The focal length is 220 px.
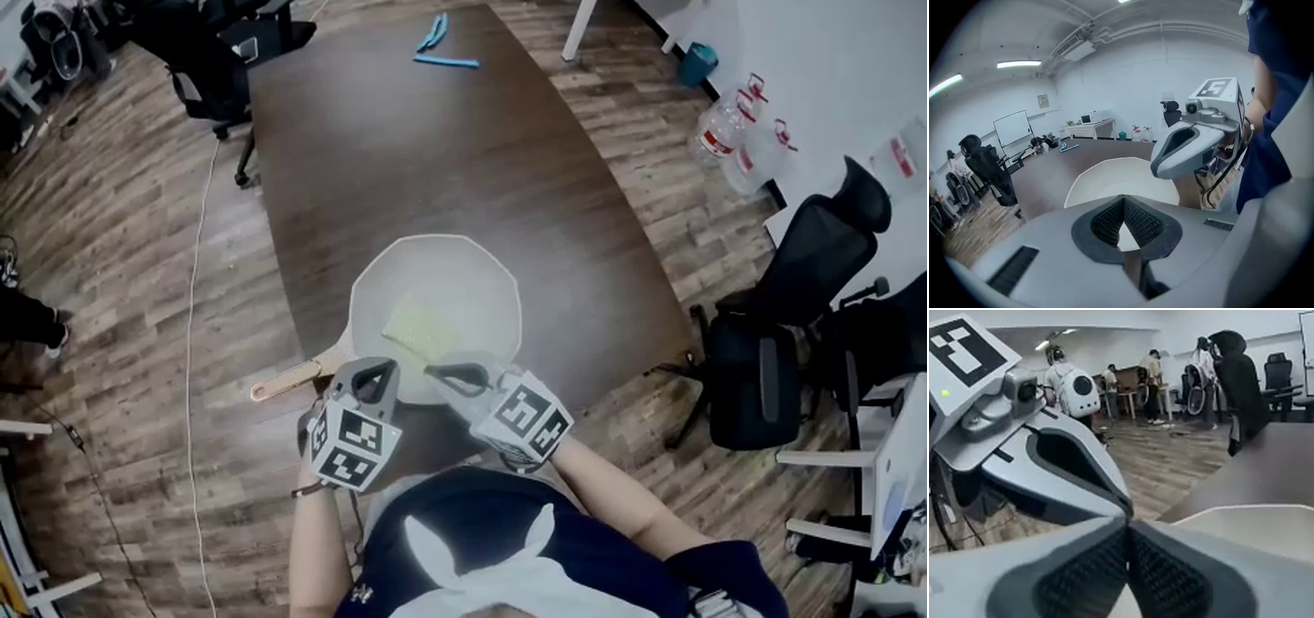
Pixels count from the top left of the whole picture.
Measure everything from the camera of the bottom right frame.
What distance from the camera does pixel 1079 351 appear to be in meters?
4.627

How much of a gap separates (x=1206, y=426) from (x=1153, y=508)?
8.985 feet

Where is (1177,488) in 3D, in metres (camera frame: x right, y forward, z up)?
(0.550, 2.221, -0.250)

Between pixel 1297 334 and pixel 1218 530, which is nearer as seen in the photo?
pixel 1218 530

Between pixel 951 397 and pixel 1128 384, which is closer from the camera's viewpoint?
pixel 951 397

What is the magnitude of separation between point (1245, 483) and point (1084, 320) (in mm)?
4247

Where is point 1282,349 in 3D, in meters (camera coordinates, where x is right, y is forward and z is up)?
(2.906, 3.065, 1.898)

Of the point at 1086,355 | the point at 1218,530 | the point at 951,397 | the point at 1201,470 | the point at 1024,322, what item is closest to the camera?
the point at 951,397

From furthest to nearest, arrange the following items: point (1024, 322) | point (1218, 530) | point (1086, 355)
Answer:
1. point (1086, 355)
2. point (1024, 322)
3. point (1218, 530)

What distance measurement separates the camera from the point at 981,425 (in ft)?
0.407

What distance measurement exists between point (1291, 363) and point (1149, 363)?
2.854m

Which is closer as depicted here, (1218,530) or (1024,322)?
(1218,530)

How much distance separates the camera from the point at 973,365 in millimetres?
120

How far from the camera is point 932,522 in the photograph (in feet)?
6.606

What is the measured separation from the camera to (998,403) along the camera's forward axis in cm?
13.6

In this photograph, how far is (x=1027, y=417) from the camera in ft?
0.531

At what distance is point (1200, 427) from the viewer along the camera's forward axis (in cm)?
404.5

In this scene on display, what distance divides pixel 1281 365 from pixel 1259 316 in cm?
100.5

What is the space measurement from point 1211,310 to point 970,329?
5028 mm

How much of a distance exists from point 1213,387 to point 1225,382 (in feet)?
10.022

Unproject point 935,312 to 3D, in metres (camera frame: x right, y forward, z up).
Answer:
(-2.700, 2.116, 1.975)

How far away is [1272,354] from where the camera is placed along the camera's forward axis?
319.9 centimetres

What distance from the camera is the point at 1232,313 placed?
11.100 feet
